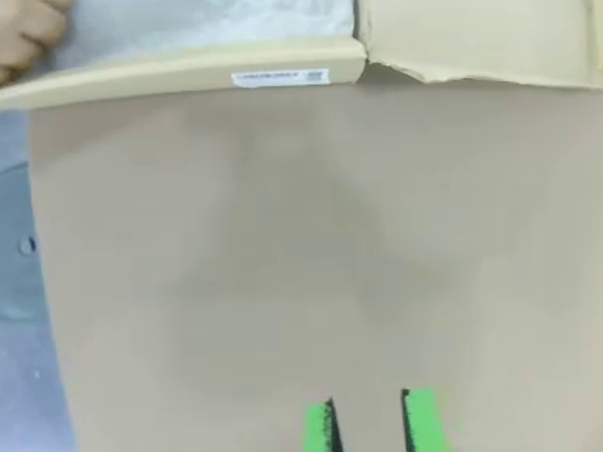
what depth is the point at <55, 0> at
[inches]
10.6 inches.

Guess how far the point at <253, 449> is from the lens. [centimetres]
41.3 centimetres.

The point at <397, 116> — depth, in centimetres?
37.3 centimetres.

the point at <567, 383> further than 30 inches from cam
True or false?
False.

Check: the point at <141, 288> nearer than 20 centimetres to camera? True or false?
False.

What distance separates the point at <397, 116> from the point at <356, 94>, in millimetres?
31 millimetres.

